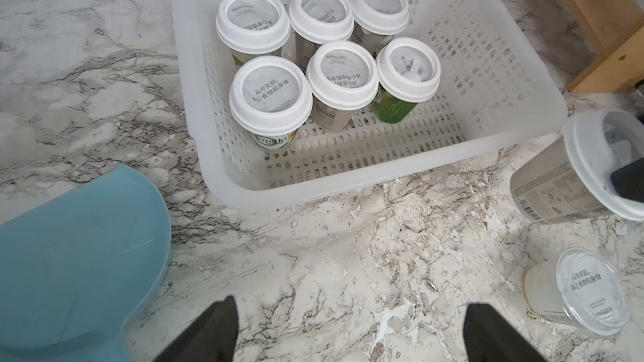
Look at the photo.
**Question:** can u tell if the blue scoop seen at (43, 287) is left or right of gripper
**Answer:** left

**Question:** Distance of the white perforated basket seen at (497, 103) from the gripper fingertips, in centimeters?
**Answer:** 31.3

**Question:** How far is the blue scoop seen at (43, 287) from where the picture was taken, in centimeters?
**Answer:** 23.1

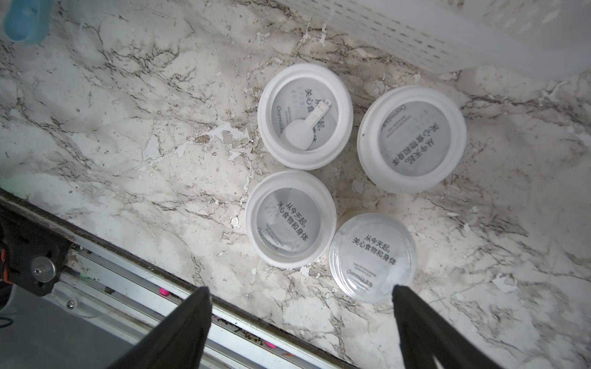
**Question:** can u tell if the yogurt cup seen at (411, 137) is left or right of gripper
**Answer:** right

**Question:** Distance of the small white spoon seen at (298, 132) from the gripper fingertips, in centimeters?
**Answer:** 10.2

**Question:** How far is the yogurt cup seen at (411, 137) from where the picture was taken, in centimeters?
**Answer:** 14.9

